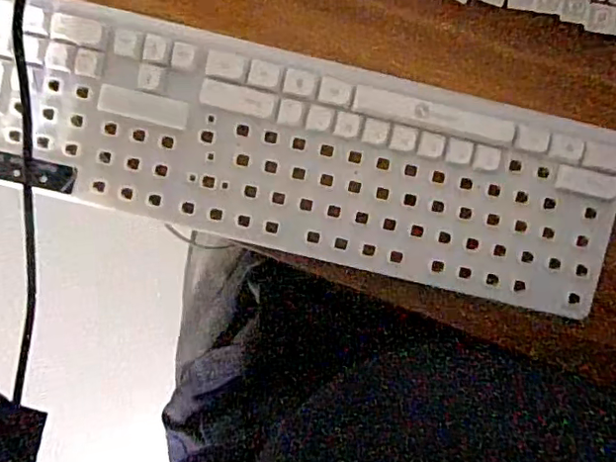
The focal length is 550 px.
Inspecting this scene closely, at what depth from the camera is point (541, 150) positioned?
13.85 inches

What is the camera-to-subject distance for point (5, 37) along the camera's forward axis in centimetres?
35.5

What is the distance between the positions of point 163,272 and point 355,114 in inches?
10.85

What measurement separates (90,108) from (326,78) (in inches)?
6.04

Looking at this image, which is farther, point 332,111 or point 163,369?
point 163,369

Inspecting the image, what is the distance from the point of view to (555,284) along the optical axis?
360mm

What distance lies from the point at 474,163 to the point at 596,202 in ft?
0.28

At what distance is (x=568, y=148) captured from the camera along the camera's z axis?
35.0 cm

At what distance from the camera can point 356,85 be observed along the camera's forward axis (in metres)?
0.35

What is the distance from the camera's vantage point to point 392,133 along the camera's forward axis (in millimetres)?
354

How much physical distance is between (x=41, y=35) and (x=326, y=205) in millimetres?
208

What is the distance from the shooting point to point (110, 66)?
0.36m

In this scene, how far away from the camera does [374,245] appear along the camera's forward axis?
0.36 metres

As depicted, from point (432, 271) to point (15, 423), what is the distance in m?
0.25

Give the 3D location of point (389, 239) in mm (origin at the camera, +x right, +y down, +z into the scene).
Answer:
(54, 6, 363)

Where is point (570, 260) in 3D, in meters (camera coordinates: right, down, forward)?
(0.173, 0.019, 0.358)

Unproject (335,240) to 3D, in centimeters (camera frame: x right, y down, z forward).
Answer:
(1.9, 0.6, 36.4)

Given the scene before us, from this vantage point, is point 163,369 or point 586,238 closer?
point 586,238

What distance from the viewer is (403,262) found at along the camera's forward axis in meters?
0.36

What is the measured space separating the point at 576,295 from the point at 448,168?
0.12 m
